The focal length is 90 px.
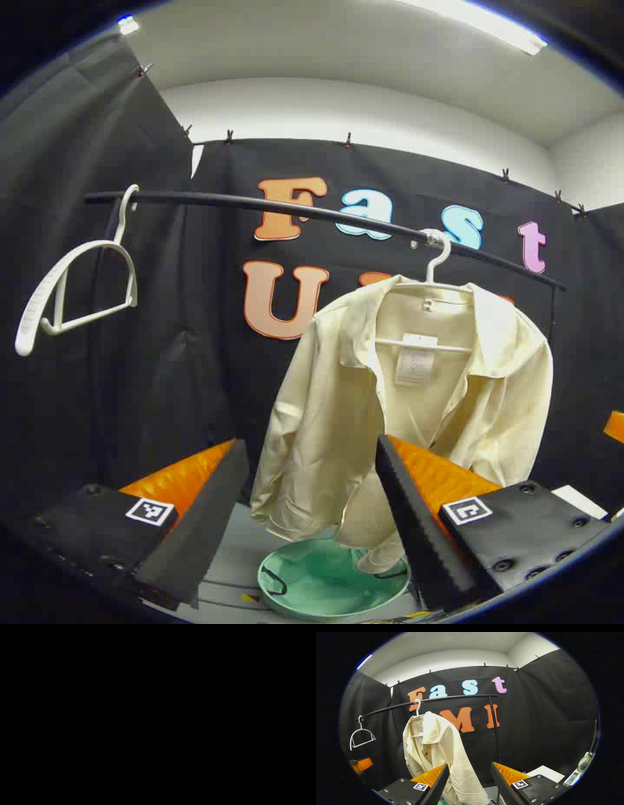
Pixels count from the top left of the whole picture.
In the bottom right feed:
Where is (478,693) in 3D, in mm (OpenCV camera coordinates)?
(111, -361, 1094)

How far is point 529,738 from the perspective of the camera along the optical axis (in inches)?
42.67

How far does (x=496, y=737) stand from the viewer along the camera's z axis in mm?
538

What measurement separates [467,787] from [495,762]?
37.98 inches

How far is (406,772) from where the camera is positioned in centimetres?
88.5

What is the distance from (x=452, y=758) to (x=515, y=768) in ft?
4.295

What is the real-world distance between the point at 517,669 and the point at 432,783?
1.804m

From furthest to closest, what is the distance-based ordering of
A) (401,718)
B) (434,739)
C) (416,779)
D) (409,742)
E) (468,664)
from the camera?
(468,664) → (401,718) → (409,742) → (434,739) → (416,779)

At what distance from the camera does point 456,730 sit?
313mm

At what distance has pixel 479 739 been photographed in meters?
1.054

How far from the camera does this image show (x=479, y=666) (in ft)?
3.798

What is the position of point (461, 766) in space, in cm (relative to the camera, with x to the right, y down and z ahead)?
(-2.8, 19.5, 27.5)

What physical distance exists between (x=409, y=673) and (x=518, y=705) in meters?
1.912

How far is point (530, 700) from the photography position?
1088 millimetres

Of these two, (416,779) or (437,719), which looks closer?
(416,779)

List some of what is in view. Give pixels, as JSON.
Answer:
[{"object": "white sheet", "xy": [544, 773]}, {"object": "empty hanger", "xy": [362, 736]}]

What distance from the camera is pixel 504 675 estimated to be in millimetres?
1157

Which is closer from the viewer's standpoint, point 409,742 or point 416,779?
point 416,779
